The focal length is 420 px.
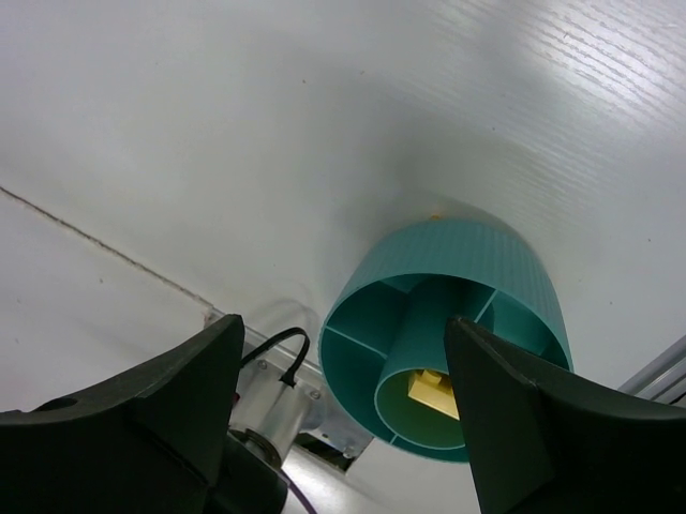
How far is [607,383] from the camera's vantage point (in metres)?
0.324

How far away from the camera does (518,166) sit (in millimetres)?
268

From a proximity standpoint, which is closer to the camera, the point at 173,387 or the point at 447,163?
the point at 173,387

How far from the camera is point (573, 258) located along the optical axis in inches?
11.22

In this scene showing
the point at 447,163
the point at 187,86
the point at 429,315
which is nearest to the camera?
the point at 429,315

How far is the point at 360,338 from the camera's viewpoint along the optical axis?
25.5 centimetres

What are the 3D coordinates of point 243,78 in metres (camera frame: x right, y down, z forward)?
(-0.075, -0.130, 0.295)

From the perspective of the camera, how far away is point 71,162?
382mm

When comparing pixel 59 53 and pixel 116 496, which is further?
pixel 59 53

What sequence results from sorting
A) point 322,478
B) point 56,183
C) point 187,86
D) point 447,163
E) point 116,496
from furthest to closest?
1. point 322,478
2. point 56,183
3. point 187,86
4. point 447,163
5. point 116,496

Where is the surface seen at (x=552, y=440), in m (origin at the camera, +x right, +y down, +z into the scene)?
(0.035, 0.031, 0.072)

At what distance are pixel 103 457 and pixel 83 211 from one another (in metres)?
0.418

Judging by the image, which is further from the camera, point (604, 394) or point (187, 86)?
point (187, 86)

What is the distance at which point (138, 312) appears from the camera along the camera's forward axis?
1.469 feet

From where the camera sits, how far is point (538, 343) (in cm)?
29.4

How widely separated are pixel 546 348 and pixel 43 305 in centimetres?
54.2

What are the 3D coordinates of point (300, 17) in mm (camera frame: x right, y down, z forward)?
(-32, -155, 265)

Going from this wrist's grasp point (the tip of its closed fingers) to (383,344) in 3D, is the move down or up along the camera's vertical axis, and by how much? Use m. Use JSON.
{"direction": "down", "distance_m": 0.028}

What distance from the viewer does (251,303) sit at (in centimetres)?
39.8

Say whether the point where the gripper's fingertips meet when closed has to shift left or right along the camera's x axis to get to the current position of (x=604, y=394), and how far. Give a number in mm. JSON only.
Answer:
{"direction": "right", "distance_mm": 50}

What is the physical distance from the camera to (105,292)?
1.476ft

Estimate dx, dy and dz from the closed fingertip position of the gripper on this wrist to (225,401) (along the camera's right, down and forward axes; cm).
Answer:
(-3.5, 2.0, -2.3)

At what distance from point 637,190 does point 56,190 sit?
485mm

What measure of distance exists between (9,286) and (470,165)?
0.545 m

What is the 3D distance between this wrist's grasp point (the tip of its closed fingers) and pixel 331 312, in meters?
0.101

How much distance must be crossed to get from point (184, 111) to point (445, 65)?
0.647 feet

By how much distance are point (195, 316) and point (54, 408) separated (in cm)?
36.6
